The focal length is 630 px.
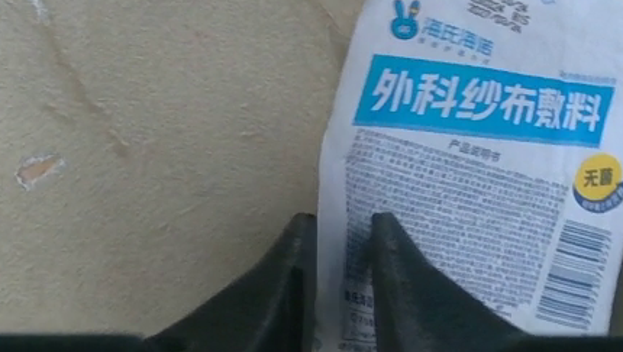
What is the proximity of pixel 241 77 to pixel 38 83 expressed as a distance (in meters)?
0.043

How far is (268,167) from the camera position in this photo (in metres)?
0.153

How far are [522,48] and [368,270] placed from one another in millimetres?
70

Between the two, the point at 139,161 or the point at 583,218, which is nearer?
the point at 139,161

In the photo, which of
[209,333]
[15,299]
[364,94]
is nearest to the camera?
[209,333]

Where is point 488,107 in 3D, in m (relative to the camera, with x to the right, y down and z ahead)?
(0.045, -0.017, 0.156)

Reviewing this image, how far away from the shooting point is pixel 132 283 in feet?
0.467

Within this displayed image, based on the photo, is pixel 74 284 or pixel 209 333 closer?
pixel 209 333

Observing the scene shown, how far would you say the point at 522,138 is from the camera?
0.159m

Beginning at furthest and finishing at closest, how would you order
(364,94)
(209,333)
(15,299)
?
(364,94) → (15,299) → (209,333)

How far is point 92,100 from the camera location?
0.451 feet

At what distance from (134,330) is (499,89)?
105 mm

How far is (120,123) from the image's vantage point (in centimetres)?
14.0

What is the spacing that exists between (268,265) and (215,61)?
2.31 inches

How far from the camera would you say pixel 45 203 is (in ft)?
0.444

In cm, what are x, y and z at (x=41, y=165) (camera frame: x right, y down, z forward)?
(-5.6, -0.2, 13.5)

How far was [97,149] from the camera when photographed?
0.455 feet

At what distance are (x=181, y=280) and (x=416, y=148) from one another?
63mm

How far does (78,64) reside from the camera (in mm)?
136

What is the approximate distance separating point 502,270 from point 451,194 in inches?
0.95

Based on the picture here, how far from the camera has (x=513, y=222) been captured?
15.9 centimetres

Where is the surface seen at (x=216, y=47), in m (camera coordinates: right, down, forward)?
(-0.022, -0.030, 0.147)

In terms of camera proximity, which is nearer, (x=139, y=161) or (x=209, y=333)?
(x=209, y=333)
